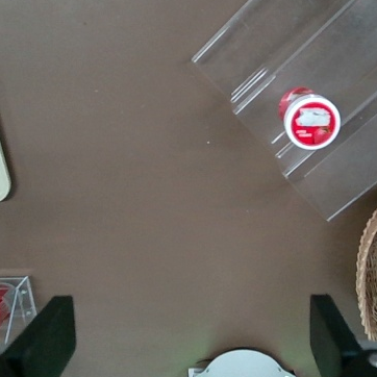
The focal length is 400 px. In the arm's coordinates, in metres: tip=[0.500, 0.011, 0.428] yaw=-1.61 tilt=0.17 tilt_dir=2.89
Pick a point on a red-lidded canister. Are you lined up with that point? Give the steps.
Red-lidded canister: pixel (310, 121)
Spot straight below the gripper: (224, 108)
Offset right in the picture ≈ 0.090 m
Offset up in the picture ≈ 0.015 m (measured in the arm's xy plane; from this camera angle, the point appears below the landing spot)
Picture right, in the arm's axes = (cos(yaw), sin(yaw)) = (cos(-1.61), sin(-1.61)) = (-0.039, -0.999)
Picture up, in the arm's axes = (-sin(yaw), cos(yaw)) = (0.999, -0.039)
Move = offset right × picture right + offset up × picture up = 0.090 × (-0.039, -0.999) + 0.015 × (0.999, -0.039) = (0.011, -0.090) m
Goal = tip + move = (0.500, 0.011) + (0.011, -0.090) = (0.511, -0.079) m
Distance to move = √(0.011² + (-0.090)²) = 0.091 m
Lined up (within 0.02 m)? 0.091 ≥ 0.02, so no
